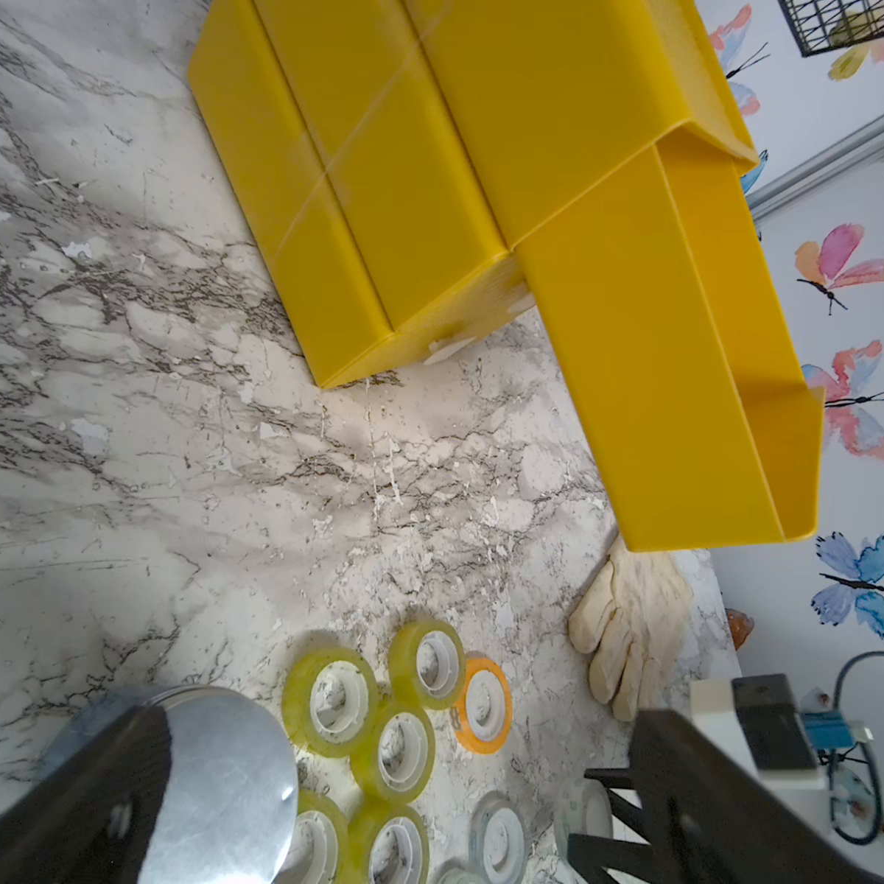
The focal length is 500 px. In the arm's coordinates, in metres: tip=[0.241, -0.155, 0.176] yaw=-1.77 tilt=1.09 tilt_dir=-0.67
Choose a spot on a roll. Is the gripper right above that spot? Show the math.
Roll: pixel (331, 689)
Spot straight below the gripper: (225, 722)
Gap right in the picture ≈ 0.090 m
Gap up in the picture ≈ 0.011 m
Picture right, in the arm's axes = (cos(yaw), sin(yaw)) = (cos(-1.77), sin(-1.77)) = (-0.198, -0.980)
Picture up, in the arm's axes = (-sin(yaw), cos(yaw)) = (0.980, -0.198)
Move = gap right × picture right + gap up × picture up = 0.090 × (-0.198, -0.980) + 0.011 × (0.980, -0.198) = (-0.007, -0.090) m
New position = tip + move = (0.241, -0.155) + (-0.007, -0.090) = (0.234, -0.245) m
Distance to move = √((-0.007)² + (-0.090)²) = 0.090 m
Lined up (within 0.02 m)? 0.090 ≥ 0.02, so no
